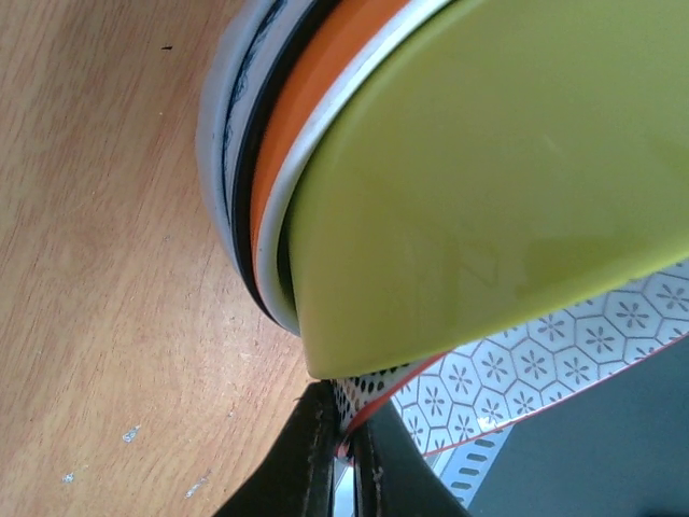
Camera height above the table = 6.9 in
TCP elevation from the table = 4.0 in
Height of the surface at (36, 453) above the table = 0.0 in
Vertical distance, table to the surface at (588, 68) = 5.1 in
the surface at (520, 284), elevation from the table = 5.3 in
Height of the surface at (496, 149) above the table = 5.0 in
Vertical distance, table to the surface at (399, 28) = 4.4 in
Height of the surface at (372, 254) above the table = 4.5 in
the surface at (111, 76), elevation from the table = 0.0 in
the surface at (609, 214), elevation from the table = 5.5 in
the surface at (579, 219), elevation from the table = 5.4 in
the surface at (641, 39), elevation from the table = 5.3 in
